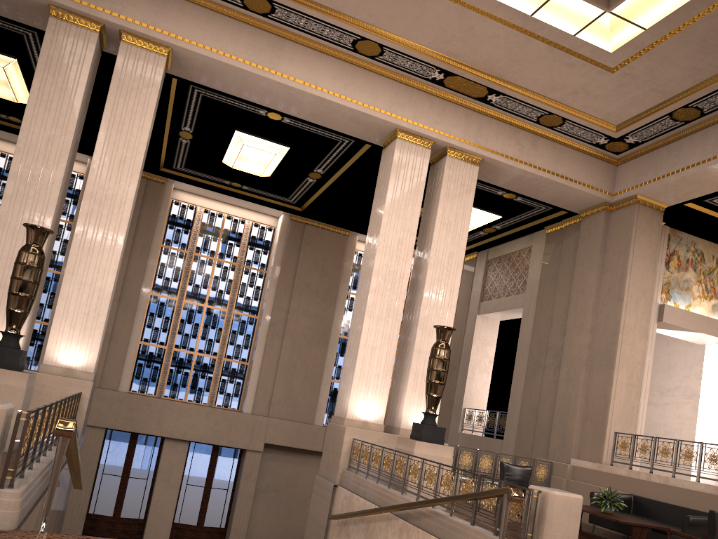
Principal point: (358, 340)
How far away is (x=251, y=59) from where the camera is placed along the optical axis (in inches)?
398

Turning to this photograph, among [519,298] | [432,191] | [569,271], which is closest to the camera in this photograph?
[432,191]

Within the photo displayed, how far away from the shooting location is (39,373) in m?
8.71

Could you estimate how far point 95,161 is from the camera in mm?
9374

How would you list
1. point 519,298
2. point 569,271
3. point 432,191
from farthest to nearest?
point 519,298 → point 569,271 → point 432,191

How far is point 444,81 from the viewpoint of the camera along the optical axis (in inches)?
431

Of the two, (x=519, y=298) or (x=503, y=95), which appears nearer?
(x=503, y=95)

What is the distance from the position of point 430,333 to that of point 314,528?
3.95 metres

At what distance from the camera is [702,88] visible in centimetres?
987

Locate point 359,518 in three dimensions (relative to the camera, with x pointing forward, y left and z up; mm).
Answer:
(8980, -5, -2582)

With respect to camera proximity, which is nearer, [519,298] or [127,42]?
[127,42]

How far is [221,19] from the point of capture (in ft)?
32.8

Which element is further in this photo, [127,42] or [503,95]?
[503,95]

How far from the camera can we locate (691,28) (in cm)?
868

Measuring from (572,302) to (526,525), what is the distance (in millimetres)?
8367

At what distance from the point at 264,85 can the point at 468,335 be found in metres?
9.22

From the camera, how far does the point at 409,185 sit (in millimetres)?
11196

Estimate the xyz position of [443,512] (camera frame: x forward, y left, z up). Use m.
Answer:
(7.08, -0.97, -1.97)

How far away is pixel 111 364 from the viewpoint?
1555 centimetres

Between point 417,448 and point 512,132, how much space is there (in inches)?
256

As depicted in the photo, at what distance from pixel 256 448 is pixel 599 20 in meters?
12.2

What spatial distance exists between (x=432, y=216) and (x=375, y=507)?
5.61 m

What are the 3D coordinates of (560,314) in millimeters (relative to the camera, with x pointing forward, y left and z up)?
(13544, -4420, 563)
